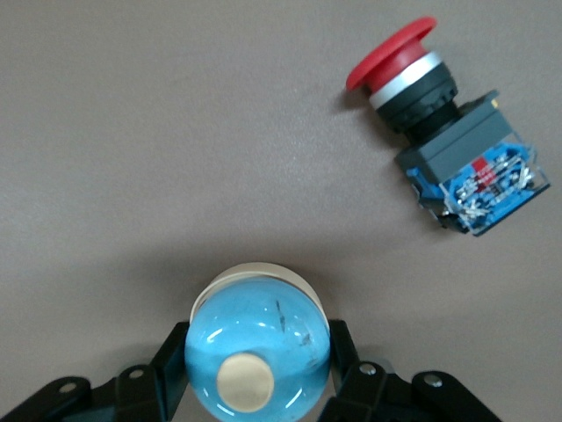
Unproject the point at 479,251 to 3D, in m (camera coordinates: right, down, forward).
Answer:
(0.087, 0.017, 0.150)

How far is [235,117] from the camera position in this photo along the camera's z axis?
152 millimetres

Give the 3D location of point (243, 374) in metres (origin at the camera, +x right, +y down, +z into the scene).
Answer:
(-0.013, 0.054, 0.113)

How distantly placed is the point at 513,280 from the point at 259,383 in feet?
0.394

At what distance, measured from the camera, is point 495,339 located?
15.2 centimetres

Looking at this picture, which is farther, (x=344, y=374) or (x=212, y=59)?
(x=212, y=59)

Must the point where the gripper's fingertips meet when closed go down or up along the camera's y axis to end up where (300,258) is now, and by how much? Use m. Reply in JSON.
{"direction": "up", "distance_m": 0.039}

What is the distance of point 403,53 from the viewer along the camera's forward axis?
0.117m

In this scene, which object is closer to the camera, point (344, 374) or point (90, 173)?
point (344, 374)

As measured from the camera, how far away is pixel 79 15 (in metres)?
0.152

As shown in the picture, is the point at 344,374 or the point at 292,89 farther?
the point at 292,89

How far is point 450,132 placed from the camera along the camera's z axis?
0.395 feet

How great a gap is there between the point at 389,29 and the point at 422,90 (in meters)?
0.047

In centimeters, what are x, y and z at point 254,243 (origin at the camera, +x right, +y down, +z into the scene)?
(-1.3, 1.4, 15.4)

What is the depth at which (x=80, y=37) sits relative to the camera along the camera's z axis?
0.153 metres

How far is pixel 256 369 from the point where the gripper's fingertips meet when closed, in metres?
0.052

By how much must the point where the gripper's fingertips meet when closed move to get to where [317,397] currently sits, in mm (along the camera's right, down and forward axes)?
(24, 10, -36)

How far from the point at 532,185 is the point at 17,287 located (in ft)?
0.738

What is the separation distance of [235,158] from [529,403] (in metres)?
0.173

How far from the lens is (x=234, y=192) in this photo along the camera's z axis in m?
0.153

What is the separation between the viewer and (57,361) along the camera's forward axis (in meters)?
0.159

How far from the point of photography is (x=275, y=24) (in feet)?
0.490

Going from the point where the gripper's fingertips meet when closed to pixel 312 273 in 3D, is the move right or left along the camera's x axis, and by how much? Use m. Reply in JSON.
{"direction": "right", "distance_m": 0.024}

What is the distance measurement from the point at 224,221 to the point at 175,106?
0.056m
